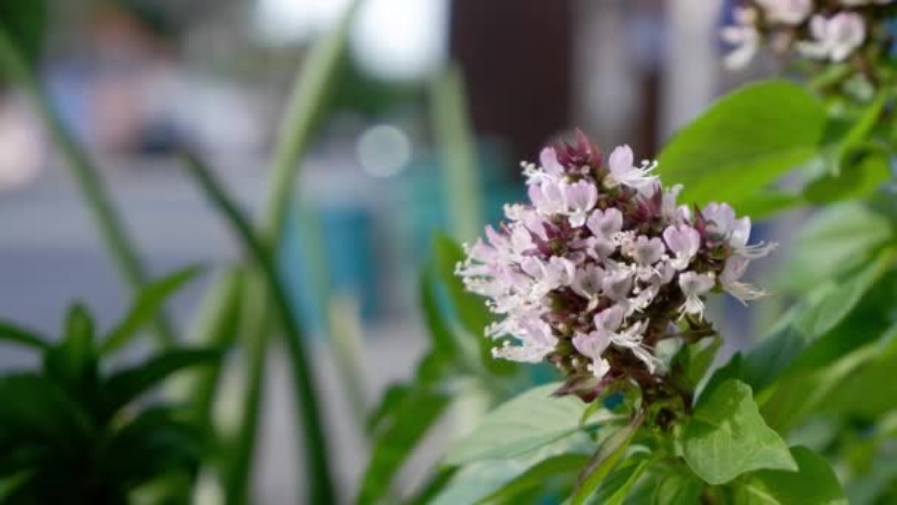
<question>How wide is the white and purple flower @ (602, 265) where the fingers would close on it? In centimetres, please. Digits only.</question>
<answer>4.7</answer>
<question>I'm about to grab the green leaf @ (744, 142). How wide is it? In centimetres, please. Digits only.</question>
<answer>1.8</answer>
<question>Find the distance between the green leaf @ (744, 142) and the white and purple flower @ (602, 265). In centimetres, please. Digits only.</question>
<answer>6.7</answer>
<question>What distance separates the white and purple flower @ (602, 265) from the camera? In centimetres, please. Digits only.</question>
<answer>24.6</answer>
